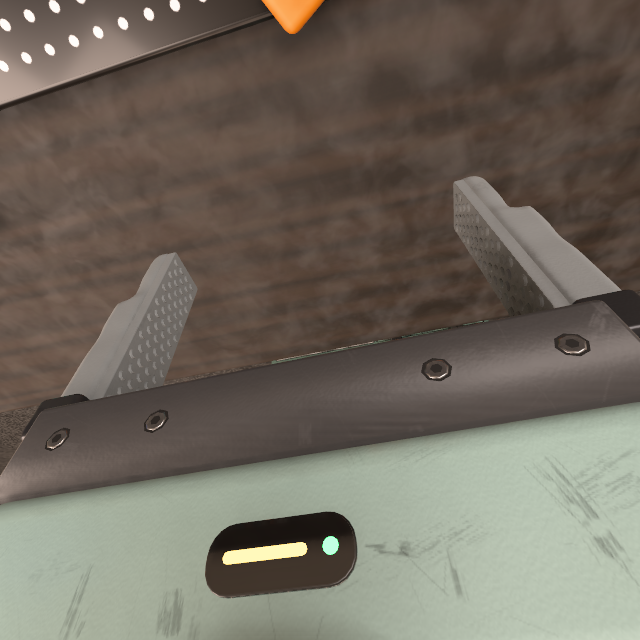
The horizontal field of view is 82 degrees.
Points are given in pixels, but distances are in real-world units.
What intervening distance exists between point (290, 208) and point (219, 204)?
0.079 m

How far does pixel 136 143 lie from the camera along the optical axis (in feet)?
1.198

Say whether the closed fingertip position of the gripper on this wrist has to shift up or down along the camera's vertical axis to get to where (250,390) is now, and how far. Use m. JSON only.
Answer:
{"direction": "down", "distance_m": 0.045}

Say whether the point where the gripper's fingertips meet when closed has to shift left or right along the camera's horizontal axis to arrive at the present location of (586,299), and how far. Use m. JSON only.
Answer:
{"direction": "right", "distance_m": 0.058}

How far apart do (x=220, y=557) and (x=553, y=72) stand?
1.457ft

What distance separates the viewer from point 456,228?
0.141m

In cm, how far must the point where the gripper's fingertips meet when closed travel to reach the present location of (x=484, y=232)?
6.5

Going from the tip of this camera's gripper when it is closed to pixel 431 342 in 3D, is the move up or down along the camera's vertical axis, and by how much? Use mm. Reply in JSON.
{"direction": "down", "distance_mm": 36}

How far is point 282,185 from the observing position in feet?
1.300

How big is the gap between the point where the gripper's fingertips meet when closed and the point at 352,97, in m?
0.263

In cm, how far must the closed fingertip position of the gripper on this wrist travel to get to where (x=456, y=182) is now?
5.7

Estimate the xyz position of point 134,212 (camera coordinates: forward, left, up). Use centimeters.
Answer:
(41.3, 20.9, 12.1)

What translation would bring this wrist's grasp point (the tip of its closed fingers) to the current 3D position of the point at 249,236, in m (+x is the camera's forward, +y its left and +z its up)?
(0.287, 0.081, 0.067)

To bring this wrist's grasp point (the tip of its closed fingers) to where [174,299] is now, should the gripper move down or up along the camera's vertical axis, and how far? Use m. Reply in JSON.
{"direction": "down", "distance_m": 0.025}

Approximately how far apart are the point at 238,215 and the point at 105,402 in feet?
1.224

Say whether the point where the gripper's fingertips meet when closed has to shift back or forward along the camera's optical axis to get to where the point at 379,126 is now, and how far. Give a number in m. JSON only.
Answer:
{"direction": "forward", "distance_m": 0.210}

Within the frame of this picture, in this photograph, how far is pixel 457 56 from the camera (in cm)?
32.3

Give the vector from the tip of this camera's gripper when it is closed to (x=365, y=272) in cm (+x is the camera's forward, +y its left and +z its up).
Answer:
(32.4, -6.1, 2.9)

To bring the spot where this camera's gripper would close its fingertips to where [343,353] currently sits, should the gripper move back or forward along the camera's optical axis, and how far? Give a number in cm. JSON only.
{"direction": "back", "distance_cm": 8.2}

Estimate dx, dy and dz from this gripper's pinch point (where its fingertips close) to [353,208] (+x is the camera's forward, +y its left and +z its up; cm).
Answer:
(26.6, -4.1, 9.4)
